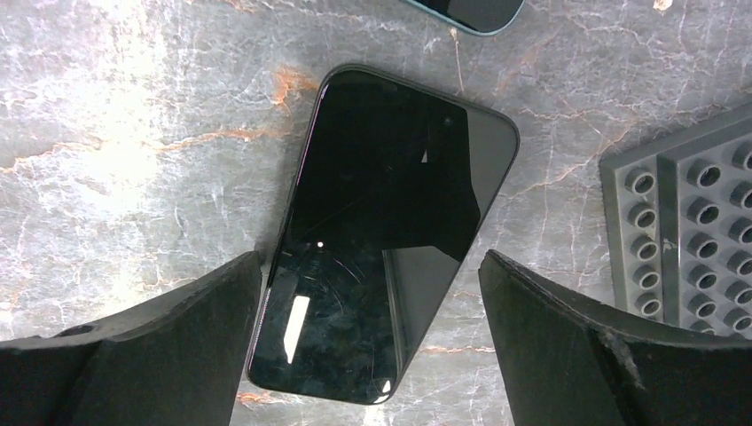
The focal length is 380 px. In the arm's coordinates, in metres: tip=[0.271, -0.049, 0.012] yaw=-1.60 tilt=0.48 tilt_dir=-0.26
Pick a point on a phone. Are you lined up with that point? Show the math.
Phone: pixel (411, 151)
Going straight down, the gripper lands at: (369, 256)
Error right in the picture ≈ 0.014 m
Error up in the picture ≈ 0.042 m
Picture right, in the arm's axes = (cos(yaw), sin(yaw)) = (cos(-1.60), sin(-1.60)) = (-0.029, -1.000)
Picture up, in the arm's axes = (-sin(yaw), cos(yaw)) = (1.000, -0.029)
Move = error right · picture right + error up · picture up = 0.014 · (-0.029, -1.000) + 0.042 · (1.000, -0.029) = (0.042, -0.015) m
New position = tip + move = (0.271, -0.049) + (0.042, -0.015) = (0.313, -0.064) m
Distance to move = √(0.042² + (-0.015)²) = 0.045 m
Lined up (within 0.02 m)? 0.045 ≥ 0.02, so no
